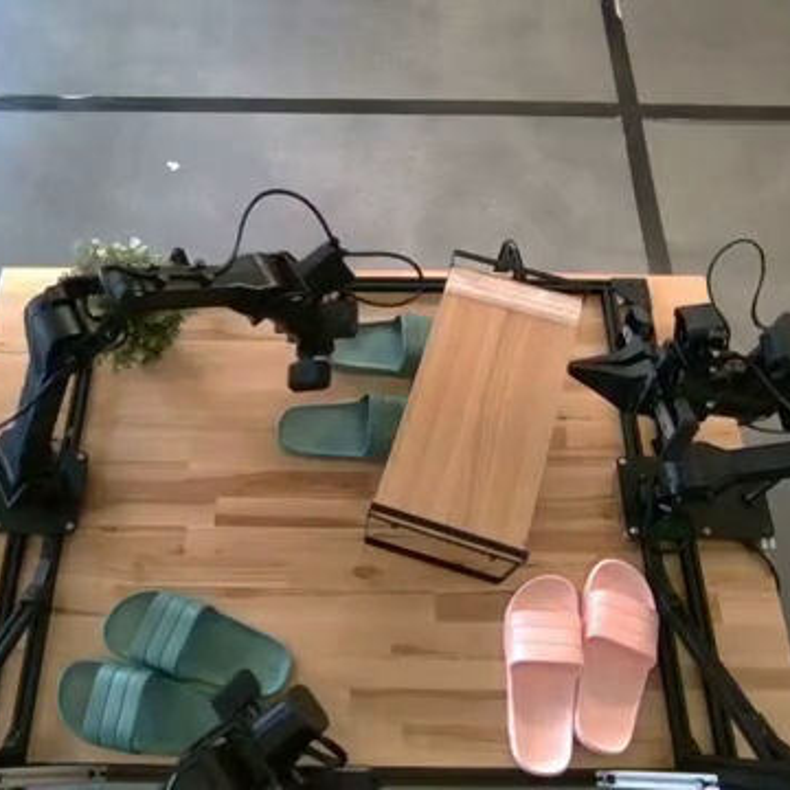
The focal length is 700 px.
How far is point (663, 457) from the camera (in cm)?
63.6
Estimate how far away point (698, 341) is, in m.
0.633
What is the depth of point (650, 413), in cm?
68.0
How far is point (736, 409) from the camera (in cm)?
67.9
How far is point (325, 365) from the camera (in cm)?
102.7
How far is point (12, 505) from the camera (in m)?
0.945
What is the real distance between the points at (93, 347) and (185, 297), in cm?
12.2
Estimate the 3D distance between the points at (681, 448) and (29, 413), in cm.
71.8
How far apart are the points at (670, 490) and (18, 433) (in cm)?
84.6
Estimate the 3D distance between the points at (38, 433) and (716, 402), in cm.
76.4
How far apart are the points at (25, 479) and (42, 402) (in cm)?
14.3
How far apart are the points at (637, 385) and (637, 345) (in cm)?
4.2
